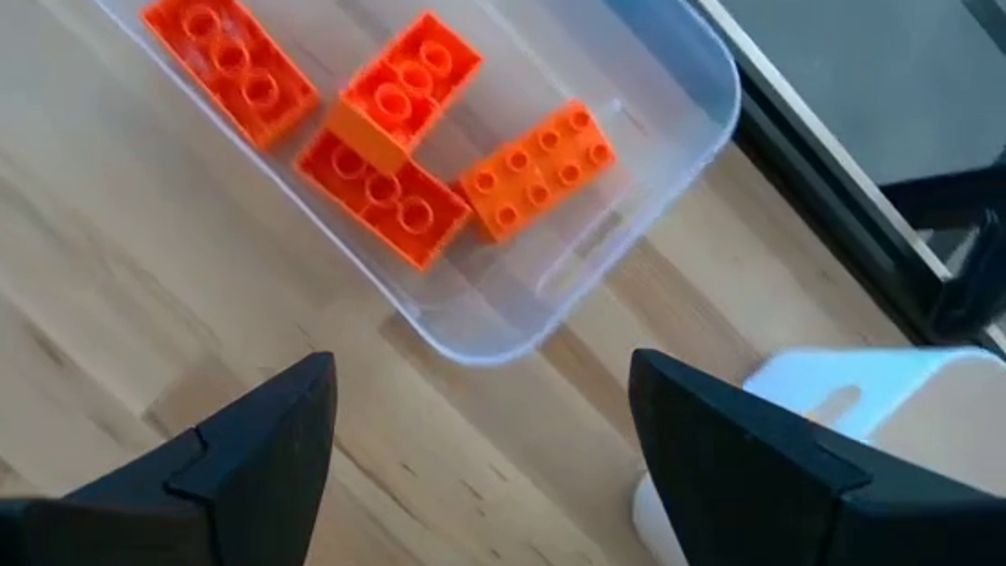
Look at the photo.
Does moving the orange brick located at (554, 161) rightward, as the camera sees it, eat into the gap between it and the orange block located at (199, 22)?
No.
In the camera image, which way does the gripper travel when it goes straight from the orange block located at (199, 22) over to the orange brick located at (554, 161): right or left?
Right.
